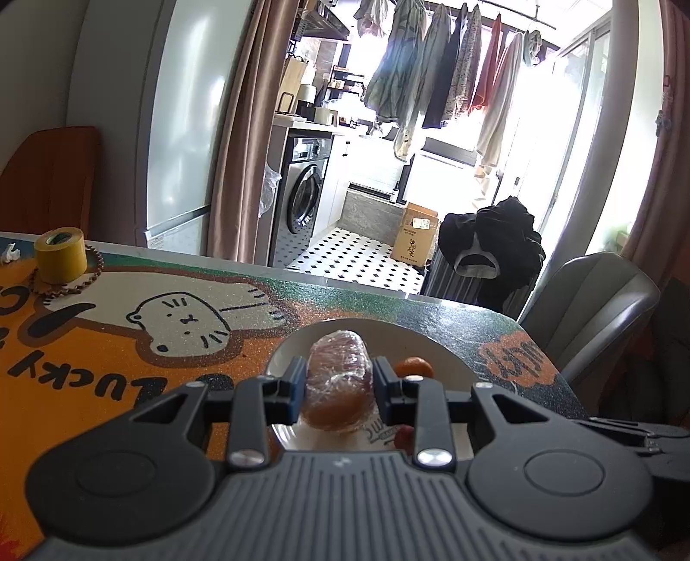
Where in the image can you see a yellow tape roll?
[61,255]

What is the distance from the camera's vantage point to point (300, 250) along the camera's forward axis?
6.967 feet

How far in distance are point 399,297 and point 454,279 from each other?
848 mm

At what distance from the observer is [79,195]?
0.659 m

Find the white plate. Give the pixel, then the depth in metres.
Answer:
[436,350], 0.318 metres

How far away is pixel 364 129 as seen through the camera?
250.1 centimetres

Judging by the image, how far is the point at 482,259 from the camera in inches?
44.26

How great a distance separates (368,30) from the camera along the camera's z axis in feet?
5.431

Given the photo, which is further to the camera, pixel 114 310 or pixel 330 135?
pixel 330 135

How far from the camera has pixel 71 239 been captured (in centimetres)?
30.8

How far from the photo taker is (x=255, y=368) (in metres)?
0.291

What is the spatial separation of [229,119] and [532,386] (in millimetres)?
1115

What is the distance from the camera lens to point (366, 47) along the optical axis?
6.876 ft

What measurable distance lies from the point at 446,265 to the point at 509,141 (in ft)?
3.776

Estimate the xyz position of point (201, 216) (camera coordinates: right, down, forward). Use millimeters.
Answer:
(-488, -251, 1045)

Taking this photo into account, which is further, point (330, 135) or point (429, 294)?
point (330, 135)

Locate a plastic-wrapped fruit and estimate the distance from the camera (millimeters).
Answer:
[339,380], 127 millimeters

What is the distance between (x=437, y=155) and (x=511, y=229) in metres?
1.603

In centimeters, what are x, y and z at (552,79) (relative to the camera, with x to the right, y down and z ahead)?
(141.8, -138.4, 143.3)

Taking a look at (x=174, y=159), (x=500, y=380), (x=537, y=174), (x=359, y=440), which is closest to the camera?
(x=359, y=440)

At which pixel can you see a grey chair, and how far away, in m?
[591, 302], 0.791 m
